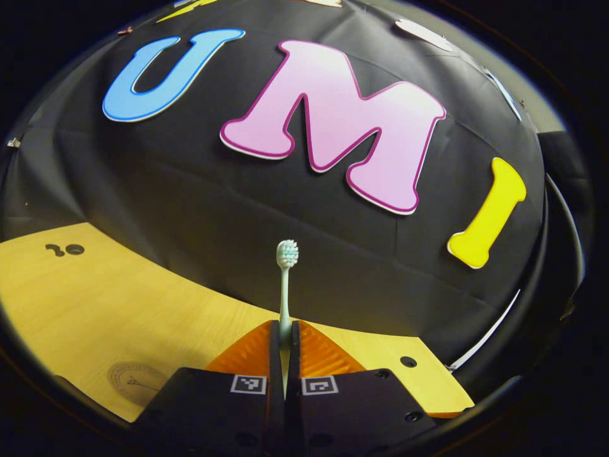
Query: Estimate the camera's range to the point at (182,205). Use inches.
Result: 12.9 in
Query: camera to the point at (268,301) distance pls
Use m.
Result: 0.427 m
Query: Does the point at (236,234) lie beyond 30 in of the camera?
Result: No
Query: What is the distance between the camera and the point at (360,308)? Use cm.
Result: 42.5 cm
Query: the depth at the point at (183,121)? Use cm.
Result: 26.3 cm
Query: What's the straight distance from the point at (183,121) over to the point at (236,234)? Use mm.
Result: 261 mm
